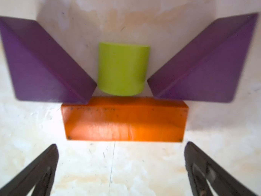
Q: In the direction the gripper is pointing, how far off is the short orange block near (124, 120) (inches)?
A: Still 0.4 in.
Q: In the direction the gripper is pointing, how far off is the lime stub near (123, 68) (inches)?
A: Still 0.5 in.
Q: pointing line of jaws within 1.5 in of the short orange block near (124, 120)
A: Yes.
